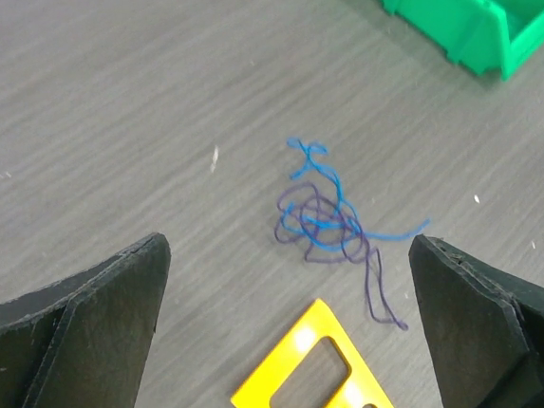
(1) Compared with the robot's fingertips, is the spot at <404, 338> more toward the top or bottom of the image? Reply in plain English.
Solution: The spot at <404, 338> is closer to the bottom edge than the robot's fingertips.
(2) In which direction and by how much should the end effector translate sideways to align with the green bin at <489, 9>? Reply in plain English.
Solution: The left/right displacement of the green bin at <489, 9> relative to the tool tip is 16.8 cm right.
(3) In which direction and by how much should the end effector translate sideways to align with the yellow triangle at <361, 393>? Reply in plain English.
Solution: The left/right displacement of the yellow triangle at <361, 393> relative to the tool tip is 4.4 cm right.
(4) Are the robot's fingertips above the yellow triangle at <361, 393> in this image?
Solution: Yes.
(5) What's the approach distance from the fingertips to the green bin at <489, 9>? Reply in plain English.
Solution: Depth-wise, along the approach, the green bin at <489, 9> lies in front of the fingers by 27.3 cm.
